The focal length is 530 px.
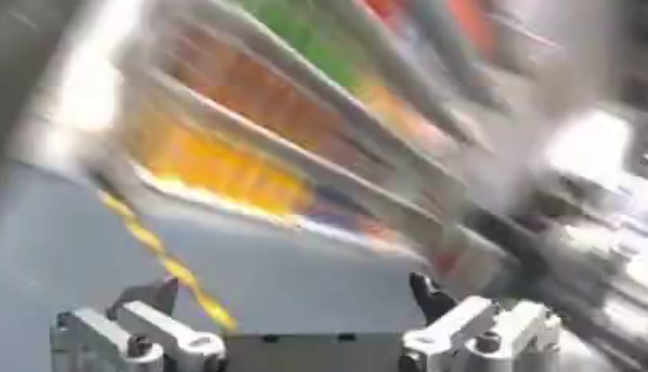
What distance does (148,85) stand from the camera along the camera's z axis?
164.7 centimetres

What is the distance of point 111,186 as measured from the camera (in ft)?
5.50

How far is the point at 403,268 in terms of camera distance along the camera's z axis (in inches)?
153.27

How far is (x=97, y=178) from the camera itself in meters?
1.66

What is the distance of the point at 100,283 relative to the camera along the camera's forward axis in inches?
44.51

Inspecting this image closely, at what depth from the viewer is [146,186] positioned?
172.5 centimetres

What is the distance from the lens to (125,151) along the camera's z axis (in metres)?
1.69
